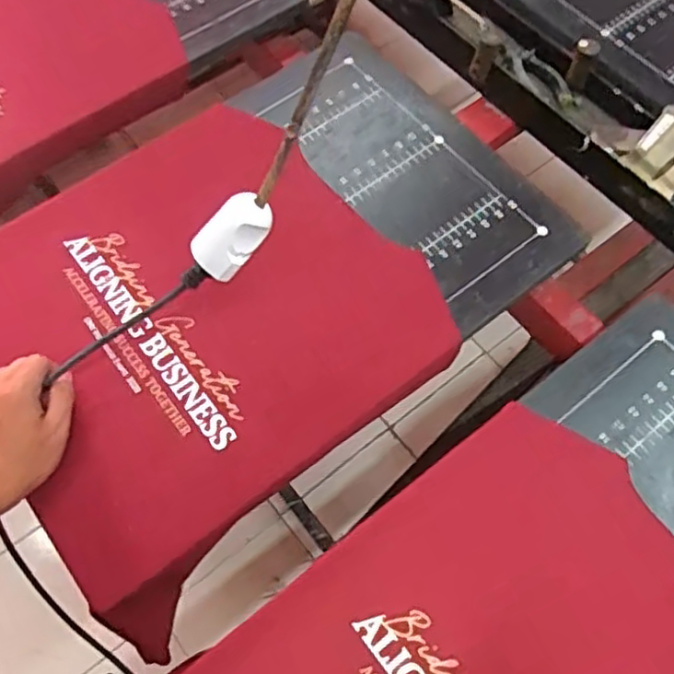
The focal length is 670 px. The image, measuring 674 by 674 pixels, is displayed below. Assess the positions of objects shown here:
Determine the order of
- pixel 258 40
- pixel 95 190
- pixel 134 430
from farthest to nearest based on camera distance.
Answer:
pixel 258 40
pixel 95 190
pixel 134 430

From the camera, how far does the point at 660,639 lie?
1.772ft

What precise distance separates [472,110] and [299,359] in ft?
1.325

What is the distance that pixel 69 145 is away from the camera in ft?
2.692

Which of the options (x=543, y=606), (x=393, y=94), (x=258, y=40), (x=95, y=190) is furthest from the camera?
(x=258, y=40)

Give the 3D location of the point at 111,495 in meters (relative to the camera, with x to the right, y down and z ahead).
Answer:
(-0.205, 0.144, 0.603)

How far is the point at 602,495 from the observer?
1.978 feet

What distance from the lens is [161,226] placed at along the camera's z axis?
0.803 meters

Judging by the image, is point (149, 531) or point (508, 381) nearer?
point (149, 531)

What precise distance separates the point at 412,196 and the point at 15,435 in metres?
0.465

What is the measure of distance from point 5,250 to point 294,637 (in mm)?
509

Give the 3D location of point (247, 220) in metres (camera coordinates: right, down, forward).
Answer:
(-0.065, -0.084, 0.488)

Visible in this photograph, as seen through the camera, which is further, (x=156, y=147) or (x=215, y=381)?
(x=156, y=147)

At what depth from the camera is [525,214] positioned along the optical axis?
73.5 centimetres

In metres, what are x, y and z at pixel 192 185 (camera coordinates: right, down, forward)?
(-0.171, -0.178, 0.798)

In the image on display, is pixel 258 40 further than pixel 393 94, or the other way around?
pixel 258 40

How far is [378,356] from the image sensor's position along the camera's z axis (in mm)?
660

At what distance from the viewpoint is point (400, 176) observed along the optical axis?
2.500ft

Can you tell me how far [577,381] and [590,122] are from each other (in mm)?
334

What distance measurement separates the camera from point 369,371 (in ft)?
2.138

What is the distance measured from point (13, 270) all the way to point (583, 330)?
630mm

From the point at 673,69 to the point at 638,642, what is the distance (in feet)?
2.174

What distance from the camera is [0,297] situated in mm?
758
